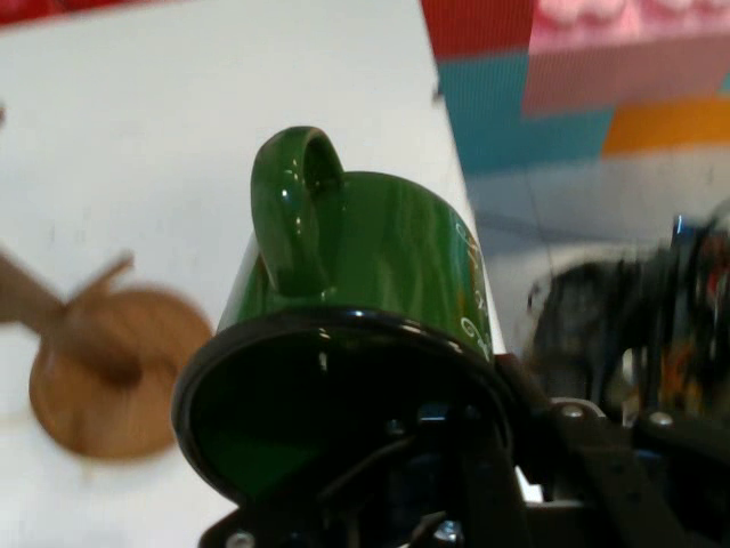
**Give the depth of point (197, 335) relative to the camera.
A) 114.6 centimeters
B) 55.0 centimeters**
B

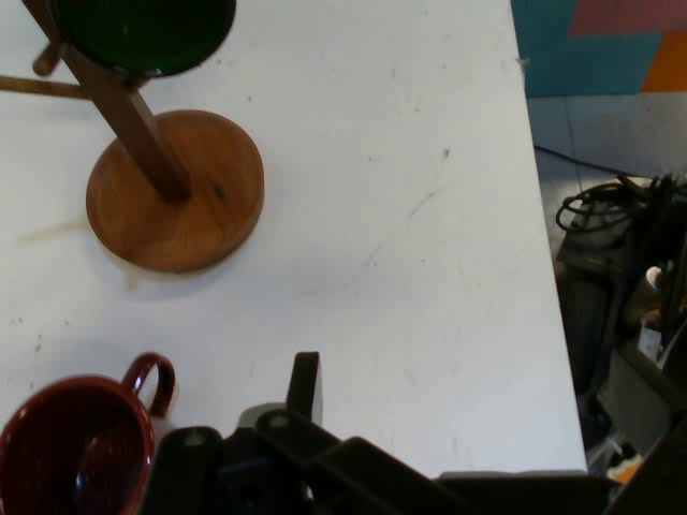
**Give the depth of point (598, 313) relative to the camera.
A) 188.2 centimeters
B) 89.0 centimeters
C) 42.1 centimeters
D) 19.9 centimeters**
B

